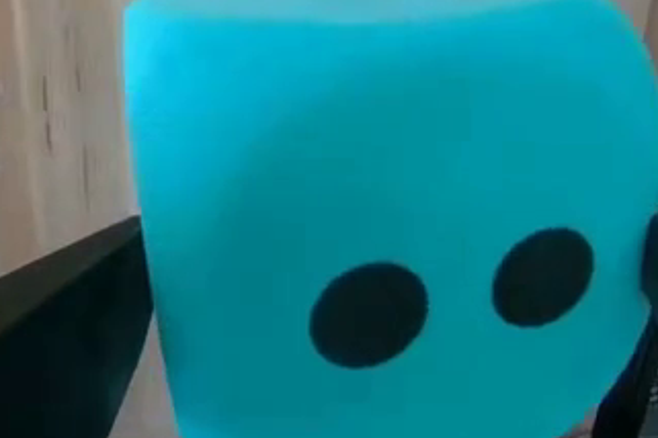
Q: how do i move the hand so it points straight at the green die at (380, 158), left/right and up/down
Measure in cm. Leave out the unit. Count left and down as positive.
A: 0.5, -2.2
